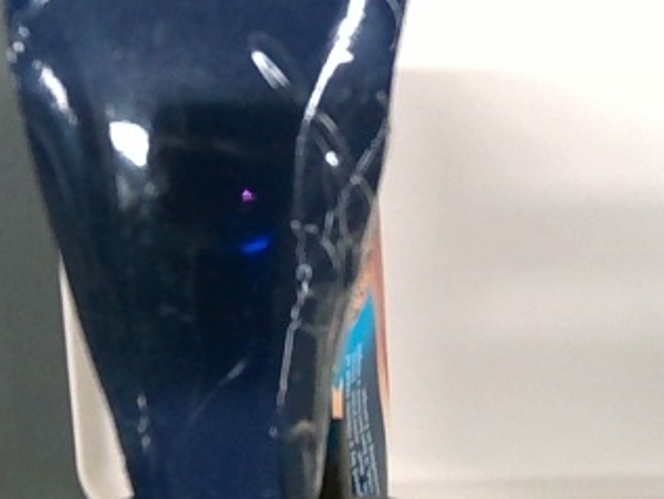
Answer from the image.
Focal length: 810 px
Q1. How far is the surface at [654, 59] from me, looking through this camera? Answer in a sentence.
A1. The photo places the surface at [654, 59] at a depth of 27.4 centimetres.

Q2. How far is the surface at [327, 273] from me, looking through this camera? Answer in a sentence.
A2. The photo places the surface at [327, 273] at a depth of 8.8 centimetres.

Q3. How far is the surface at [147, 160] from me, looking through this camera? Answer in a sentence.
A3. The photo places the surface at [147, 160] at a depth of 8.0 centimetres.

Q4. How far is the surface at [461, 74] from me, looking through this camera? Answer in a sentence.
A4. The photo places the surface at [461, 74] at a depth of 27.3 centimetres.

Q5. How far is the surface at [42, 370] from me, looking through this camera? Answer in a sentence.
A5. The photo places the surface at [42, 370] at a depth of 30.8 centimetres.

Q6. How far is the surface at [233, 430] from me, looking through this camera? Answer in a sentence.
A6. The photo places the surface at [233, 430] at a depth of 9.0 centimetres.

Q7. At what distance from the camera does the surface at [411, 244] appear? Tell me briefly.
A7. The depth of the surface at [411, 244] is 29.2 centimetres.

